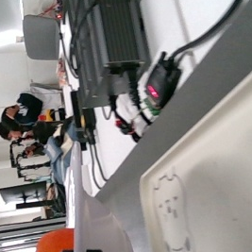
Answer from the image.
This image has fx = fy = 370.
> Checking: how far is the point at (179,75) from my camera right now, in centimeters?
38.7
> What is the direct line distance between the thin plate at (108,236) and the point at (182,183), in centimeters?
21.7
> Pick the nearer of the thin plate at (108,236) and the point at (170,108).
thin plate at (108,236)
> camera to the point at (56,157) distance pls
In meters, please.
1.260
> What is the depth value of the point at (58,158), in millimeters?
1274
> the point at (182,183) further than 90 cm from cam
no
